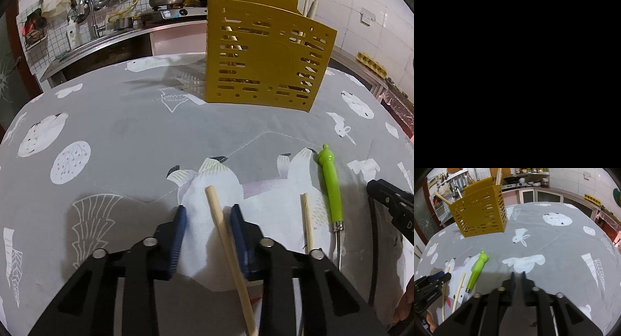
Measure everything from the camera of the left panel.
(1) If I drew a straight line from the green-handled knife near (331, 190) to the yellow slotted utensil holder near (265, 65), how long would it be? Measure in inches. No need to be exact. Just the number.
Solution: 6
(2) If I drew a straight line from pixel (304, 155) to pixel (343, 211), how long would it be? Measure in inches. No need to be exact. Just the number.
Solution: 3
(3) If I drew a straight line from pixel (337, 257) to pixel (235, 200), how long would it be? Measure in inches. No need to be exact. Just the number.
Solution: 4
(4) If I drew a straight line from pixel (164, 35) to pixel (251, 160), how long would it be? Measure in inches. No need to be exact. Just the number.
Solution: 39
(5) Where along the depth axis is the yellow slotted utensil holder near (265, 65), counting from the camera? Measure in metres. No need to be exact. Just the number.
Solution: 0.16
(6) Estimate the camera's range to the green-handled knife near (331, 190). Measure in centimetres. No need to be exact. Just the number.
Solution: 12
